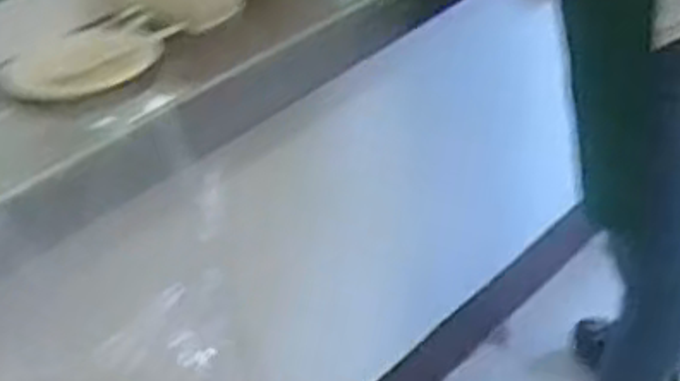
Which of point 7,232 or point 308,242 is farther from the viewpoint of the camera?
point 308,242

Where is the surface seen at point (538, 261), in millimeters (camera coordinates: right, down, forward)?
(376, 136, 1976)

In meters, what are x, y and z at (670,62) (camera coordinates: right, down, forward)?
(0.402, -0.155, 1.284)

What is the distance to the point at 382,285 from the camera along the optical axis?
5.704 ft

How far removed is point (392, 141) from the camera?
165.1 cm

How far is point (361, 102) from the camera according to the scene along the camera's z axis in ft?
5.134

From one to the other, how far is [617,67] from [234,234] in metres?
0.604

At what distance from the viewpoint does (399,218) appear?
171.9cm

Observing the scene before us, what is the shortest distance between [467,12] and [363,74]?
8.93 inches

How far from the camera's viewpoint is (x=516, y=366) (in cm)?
197.1

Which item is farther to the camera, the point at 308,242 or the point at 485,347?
the point at 485,347

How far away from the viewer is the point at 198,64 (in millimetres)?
1098

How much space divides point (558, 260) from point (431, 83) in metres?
0.523

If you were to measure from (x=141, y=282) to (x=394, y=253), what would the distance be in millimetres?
840

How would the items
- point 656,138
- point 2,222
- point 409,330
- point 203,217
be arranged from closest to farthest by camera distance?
1. point 2,222
2. point 203,217
3. point 656,138
4. point 409,330

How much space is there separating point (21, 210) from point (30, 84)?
0.657 feet

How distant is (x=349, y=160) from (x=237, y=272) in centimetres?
61.2

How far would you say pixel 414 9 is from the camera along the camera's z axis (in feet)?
4.196

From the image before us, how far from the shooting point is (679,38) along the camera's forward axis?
1.235m

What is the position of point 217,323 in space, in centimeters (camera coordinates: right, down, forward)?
(-11.7, 12.7, 96.5)

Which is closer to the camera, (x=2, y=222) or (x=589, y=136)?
(x=2, y=222)

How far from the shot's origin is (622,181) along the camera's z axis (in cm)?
141.9

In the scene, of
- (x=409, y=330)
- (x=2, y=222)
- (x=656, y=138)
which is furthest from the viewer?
(x=409, y=330)
